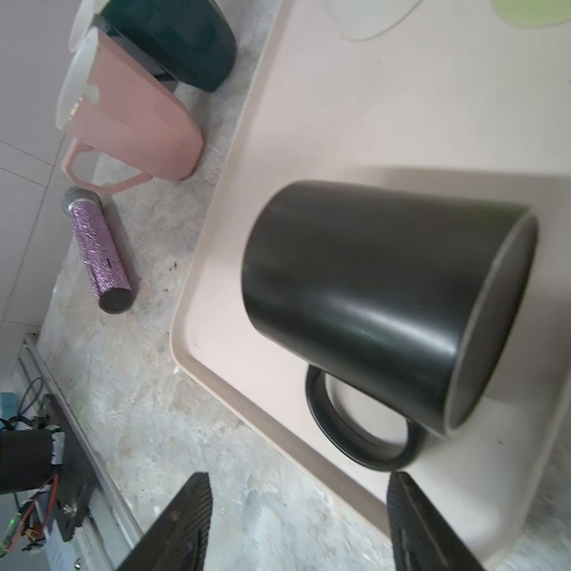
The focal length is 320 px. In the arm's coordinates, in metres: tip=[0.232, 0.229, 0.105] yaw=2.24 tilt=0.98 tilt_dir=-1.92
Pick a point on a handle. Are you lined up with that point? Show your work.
Handle: at (381, 457)
Going straight down, the gripper lands at: (401, 461)
Error right in the picture ~ -0.006 m
Error up in the picture ~ 0.002 m
Picture right, in the arm's axes = (cos(yaw), sin(yaw)) = (cos(2.24), sin(2.24)) = (-0.620, 0.784)
Picture up, in the arm's axes = (-sin(yaw), cos(yaw)) = (-0.784, -0.620)
Move = error right * picture right + error up * picture up = -0.006 * (-0.620, 0.784) + 0.002 * (-0.784, -0.620) = (0.002, -0.006) m
New position = tip + move = (0.232, 0.229) + (0.002, -0.006) = (0.234, 0.223) m
Length of the move = sqrt(0.002**2 + (-0.006)**2) = 0.006 m
Lined up (within 0.02 m)? 0.006 < 0.02, so yes
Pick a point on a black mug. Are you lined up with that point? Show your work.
Black mug: at (385, 280)
Going straight down, the gripper lands at: (401, 461)
Error right in the picture ~ 0.031 m (as if seen from straight overhead; perspective puts the point's pixel left of the landing spot)
Error up in the picture ~ 0.057 m
Picture right, in the arm's axes = (cos(yaw), sin(yaw)) = (cos(2.24), sin(2.24)) = (-0.620, 0.784)
Picture up, in the arm's axes = (-sin(yaw), cos(yaw)) = (-0.784, -0.620)
Move = error right * picture right + error up * picture up = 0.031 * (-0.620, 0.784) + 0.057 * (-0.784, -0.620) = (-0.064, -0.011) m
New position = tip + move = (0.232, 0.229) + (-0.064, -0.011) = (0.168, 0.218) m
Length of the move = sqrt((-0.064)**2 + (-0.011)**2) = 0.065 m
Lined up (within 0.02 m)? 0.065 >= 0.02, so no
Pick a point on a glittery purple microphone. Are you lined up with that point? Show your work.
Glittery purple microphone: at (112, 288)
Going straight down, the gripper lands at: (401, 461)
Error right in the picture ~ -0.292 m
Error up in the picture ~ 0.147 m
Picture right, in the arm's axes = (cos(yaw), sin(yaw)) = (cos(2.24), sin(2.24)) = (-0.620, 0.784)
Picture up, in the arm's axes = (-sin(yaw), cos(yaw)) = (-0.784, -0.620)
Move = error right * picture right + error up * picture up = -0.292 * (-0.620, 0.784) + 0.147 * (-0.784, -0.620) = (0.066, -0.320) m
New position = tip + move = (0.232, 0.229) + (0.066, -0.320) = (0.298, -0.091) m
Length of the move = sqrt(0.066**2 + (-0.320)**2) = 0.327 m
Lined up (within 0.02 m)? 0.327 >= 0.02, so no
